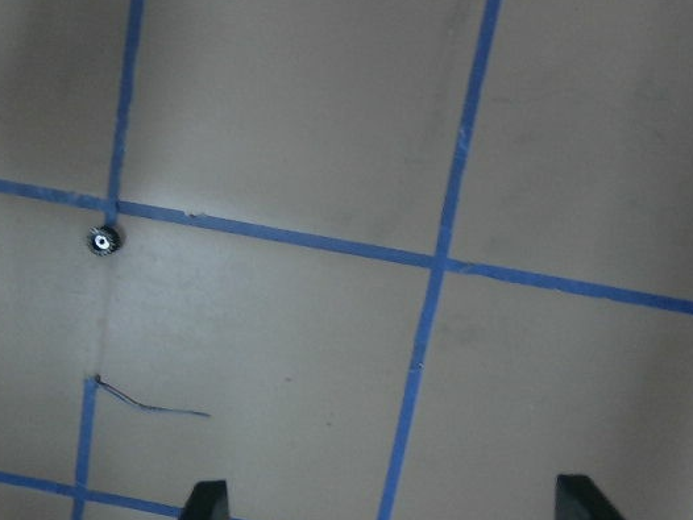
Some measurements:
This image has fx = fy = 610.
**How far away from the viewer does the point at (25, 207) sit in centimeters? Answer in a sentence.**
Measured from the camera, the point at (25, 207) is 46.2 cm away.

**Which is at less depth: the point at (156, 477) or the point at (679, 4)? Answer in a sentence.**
Looking at the point at (156, 477) and the point at (679, 4), what sits nearer the lens is the point at (679, 4).

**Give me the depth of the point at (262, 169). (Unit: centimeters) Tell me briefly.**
The point at (262, 169) sits 44.6 cm from the camera.

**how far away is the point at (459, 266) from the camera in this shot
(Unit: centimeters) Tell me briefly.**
The point at (459, 266) is at a depth of 44.7 cm.

